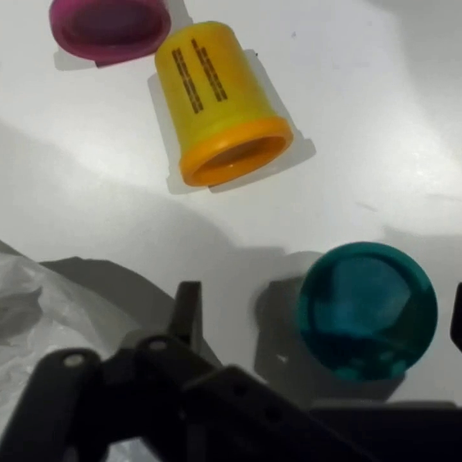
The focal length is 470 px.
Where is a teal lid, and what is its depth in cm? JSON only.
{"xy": [367, 311], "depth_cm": 17.7}
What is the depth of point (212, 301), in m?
0.230
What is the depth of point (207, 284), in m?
0.230
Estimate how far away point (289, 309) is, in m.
0.228
